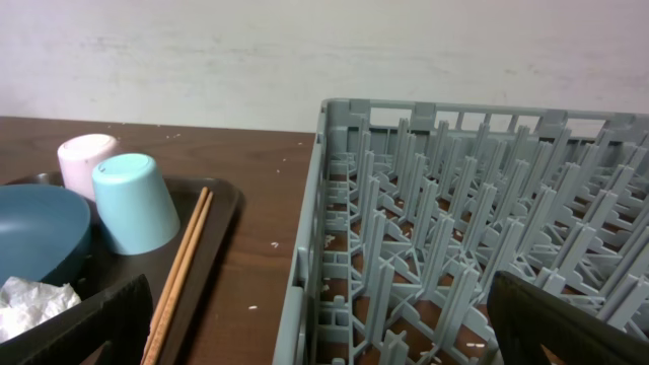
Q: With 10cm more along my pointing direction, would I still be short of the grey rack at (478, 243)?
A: yes
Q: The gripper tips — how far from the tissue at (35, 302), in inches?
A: 9.5in
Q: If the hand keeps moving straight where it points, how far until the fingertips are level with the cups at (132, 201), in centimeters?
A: 19.7cm
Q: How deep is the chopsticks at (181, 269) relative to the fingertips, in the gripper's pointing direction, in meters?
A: 0.171m
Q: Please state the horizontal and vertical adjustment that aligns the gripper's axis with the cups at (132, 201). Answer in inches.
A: left by 7.0in, then down by 2.9in
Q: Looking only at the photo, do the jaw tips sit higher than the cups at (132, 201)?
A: no
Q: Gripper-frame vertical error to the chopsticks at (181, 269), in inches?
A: down by 5.1in
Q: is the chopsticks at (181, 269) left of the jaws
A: yes
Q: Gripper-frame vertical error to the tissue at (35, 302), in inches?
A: down by 3.9in
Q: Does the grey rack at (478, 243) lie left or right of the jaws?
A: right
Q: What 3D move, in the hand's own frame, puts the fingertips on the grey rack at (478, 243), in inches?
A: right by 6.2in, then down by 4.9in, then forward by 8.1in
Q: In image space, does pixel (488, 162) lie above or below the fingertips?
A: above
